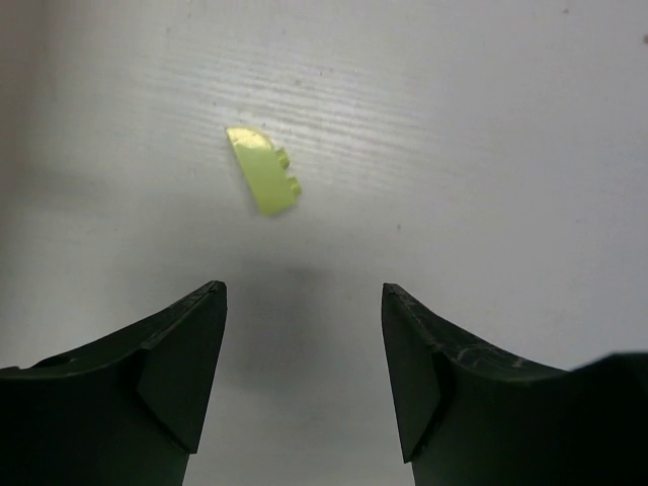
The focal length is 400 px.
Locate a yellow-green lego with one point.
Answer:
[262,171]

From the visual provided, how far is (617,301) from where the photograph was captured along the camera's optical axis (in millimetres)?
265

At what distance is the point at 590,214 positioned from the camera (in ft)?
0.829

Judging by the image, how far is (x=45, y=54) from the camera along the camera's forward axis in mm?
210

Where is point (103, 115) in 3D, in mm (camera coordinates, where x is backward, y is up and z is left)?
(-218, 72, 118)

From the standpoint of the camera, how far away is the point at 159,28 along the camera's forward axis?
213 mm

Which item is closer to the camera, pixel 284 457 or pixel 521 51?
pixel 521 51

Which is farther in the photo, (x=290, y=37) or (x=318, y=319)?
(x=318, y=319)

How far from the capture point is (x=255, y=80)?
0.728 ft

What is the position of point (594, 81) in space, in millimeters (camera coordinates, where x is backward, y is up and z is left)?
(-239, 101, -169)

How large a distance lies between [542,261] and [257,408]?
0.207 meters

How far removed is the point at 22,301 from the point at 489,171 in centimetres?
28.9

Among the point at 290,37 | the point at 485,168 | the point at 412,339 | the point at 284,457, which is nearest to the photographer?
the point at 412,339

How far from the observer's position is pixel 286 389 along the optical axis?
0.835 feet

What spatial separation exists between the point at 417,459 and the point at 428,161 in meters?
0.180

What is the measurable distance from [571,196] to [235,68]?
0.220 metres

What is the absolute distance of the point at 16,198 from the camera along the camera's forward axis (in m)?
0.221

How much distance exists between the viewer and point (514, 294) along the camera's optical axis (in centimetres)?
25.7
